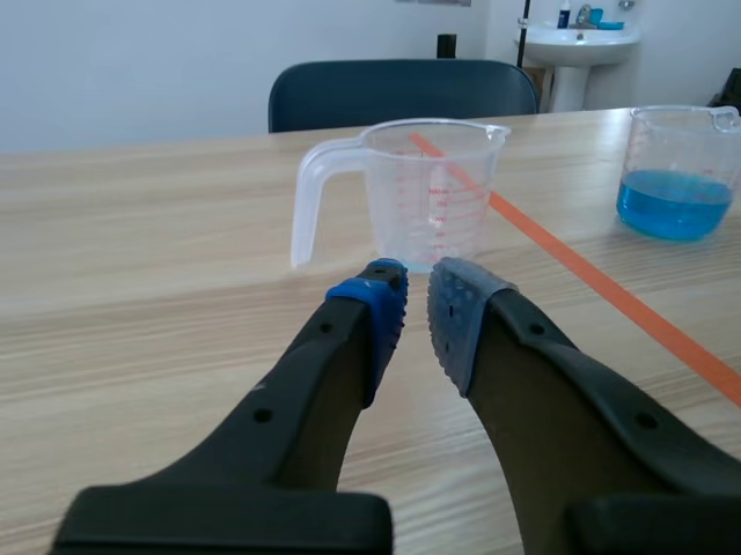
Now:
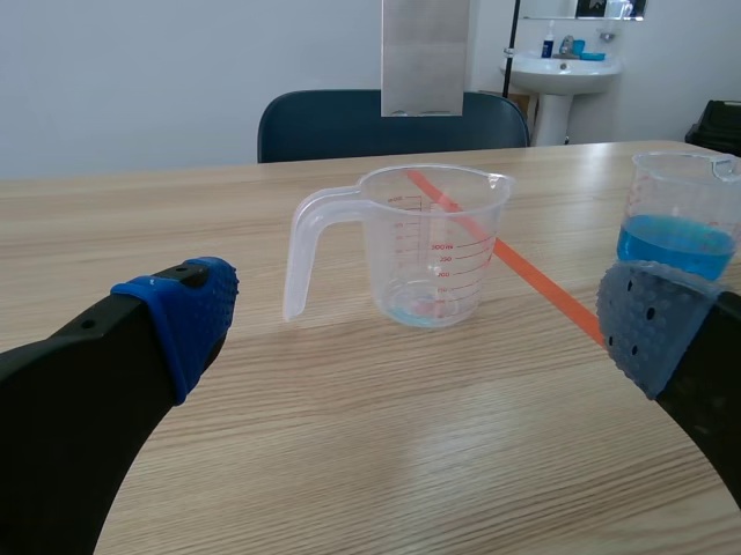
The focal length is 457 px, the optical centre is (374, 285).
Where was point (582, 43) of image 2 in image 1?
[600, 12]
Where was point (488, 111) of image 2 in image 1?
[496, 78]
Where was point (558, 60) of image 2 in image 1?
[575, 30]
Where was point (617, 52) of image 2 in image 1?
[636, 21]
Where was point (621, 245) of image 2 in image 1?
[620, 200]
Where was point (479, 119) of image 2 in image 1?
[488, 87]
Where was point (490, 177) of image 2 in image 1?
[487, 128]
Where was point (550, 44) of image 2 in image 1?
[566, 14]
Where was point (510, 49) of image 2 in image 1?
[523, 19]
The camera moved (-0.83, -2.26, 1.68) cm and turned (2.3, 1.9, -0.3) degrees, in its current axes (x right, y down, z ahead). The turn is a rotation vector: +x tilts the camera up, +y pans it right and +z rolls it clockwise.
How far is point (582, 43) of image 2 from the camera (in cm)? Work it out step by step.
In image 1: (600, 12)
Lens distortion: small
Without the rotation = (600, 12) rotated by (-2.3, -1.9, 0.3) degrees = (578, 41)
Shift in x = 578 − 582 = -4 px, too small to triangulate
Depth by eye ≈ 235.5 cm
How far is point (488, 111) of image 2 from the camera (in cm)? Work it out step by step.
In image 1: (496, 78)
Lens distortion: small
Without the rotation = (496, 78) rotated by (-2.3, -1.9, 0.3) degrees = (479, 102)
Shift in x = 479 − 488 = -9 px, too small to triangulate
Depth by eye ≈ 74.8 cm
